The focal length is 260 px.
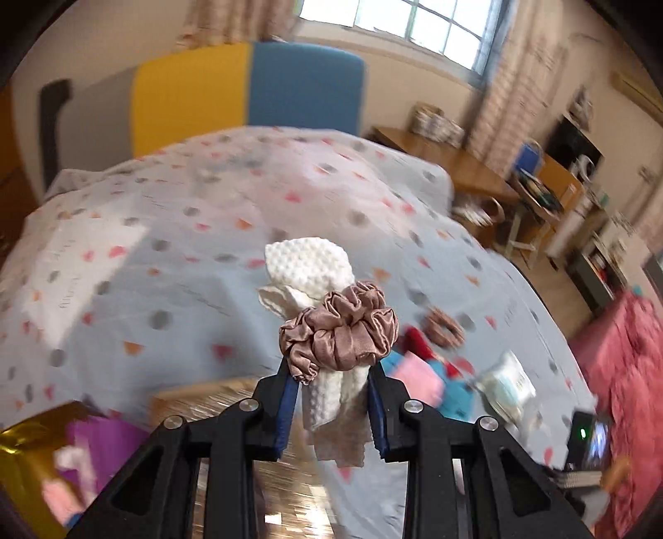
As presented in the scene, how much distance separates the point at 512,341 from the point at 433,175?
1.672 ft

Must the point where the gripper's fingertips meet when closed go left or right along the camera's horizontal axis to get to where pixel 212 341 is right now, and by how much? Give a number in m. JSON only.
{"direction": "left", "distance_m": 0.148}

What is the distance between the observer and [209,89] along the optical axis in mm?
521

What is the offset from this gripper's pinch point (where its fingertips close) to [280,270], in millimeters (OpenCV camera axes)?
(-21, -43, -21)

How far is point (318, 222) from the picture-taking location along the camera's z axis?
431 millimetres

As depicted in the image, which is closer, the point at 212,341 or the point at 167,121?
the point at 212,341

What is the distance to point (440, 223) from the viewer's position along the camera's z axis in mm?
560

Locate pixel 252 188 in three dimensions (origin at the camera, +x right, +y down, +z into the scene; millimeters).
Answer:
(-162, -211, 487)

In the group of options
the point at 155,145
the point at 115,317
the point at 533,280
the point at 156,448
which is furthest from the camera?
the point at 533,280

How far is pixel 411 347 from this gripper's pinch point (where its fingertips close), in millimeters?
213

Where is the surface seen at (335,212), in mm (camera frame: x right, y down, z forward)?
(10, -135, 430)

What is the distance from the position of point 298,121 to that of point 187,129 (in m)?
0.357

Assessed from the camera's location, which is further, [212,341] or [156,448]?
[212,341]

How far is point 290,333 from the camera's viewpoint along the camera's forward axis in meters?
0.097

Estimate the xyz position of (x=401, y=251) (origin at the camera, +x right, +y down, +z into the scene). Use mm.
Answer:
(124, -65, 419)

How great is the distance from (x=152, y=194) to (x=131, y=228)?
14.1 centimetres

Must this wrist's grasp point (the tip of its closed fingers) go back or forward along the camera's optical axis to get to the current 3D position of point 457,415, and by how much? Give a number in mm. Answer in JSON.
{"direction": "forward", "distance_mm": 88}

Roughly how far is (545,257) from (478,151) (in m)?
1.370

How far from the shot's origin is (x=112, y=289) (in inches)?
11.90

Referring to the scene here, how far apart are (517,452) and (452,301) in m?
0.396

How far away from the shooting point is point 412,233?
0.485 meters

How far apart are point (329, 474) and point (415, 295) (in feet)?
0.972

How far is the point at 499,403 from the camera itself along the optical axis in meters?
0.271

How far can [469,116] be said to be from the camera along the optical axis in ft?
3.349

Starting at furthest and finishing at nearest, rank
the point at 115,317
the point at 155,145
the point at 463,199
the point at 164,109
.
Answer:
the point at 463,199
the point at 155,145
the point at 164,109
the point at 115,317

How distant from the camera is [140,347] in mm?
263

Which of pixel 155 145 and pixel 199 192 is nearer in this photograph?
pixel 199 192
